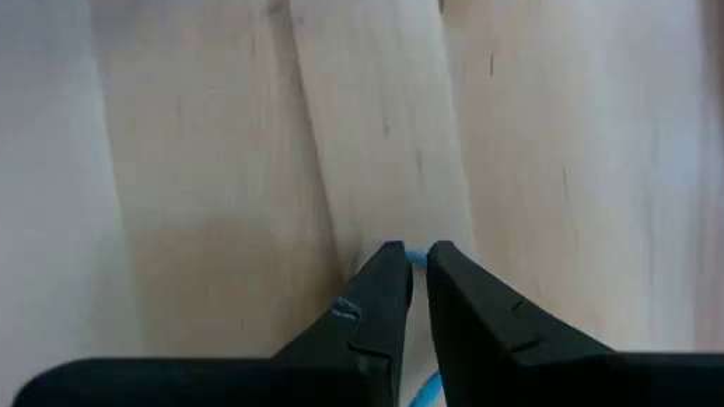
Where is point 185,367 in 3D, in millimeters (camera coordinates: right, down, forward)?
(-14, 13, 36)

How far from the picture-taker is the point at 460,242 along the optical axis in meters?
0.12

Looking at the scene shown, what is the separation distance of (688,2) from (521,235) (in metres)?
0.08

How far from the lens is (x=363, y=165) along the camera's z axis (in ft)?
0.38

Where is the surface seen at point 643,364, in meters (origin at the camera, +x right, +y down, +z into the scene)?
(0.023, 0.013, 0.036)

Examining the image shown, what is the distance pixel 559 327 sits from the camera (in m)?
0.07

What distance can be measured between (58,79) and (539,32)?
4.81 inches

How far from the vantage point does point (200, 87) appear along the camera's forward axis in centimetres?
11.4

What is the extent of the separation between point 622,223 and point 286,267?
0.296 ft

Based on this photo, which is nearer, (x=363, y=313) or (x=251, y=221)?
(x=363, y=313)

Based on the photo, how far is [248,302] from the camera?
0.12 m

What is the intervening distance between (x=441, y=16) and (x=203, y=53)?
2.41 inches

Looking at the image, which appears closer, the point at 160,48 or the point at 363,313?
the point at 363,313

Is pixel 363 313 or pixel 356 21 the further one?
pixel 356 21

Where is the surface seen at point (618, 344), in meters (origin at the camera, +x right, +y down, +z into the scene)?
(0.070, 0.038, 0.122)

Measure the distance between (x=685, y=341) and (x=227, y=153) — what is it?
0.437ft

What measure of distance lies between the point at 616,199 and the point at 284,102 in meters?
0.09

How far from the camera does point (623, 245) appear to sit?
0.12 metres

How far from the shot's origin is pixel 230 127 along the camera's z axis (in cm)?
11.4

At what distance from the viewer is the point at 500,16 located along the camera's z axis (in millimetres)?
117

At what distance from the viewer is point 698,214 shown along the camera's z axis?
0.398ft
